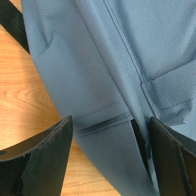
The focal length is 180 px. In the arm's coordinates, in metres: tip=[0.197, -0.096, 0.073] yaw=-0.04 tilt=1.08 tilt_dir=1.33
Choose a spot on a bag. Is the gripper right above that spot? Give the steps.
Bag: at (164, 49)
Going straight down, the gripper lands at: (110, 120)
Offset right in the picture ≈ 0.026 m
Offset up in the picture ≈ 0.051 m
Picture right, in the arm's axes = (cos(yaw), sin(yaw)) = (cos(-0.04), sin(-0.04)) = (0.999, -0.040)
Picture up, in the arm's axes = (-sin(yaw), cos(yaw)) = (0.040, 0.999)
Move = offset right * picture right + offset up * picture up = 0.026 * (0.999, -0.040) + 0.051 * (0.040, 0.999) = (0.028, 0.050) m
Goal = tip + move = (0.197, -0.096) + (0.028, 0.050) = (0.225, -0.046) m
Distance to move = sqrt(0.028^2 + 0.050^2) = 0.057 m
Lined up (within 0.02 m)? 0.057 >= 0.02, so no
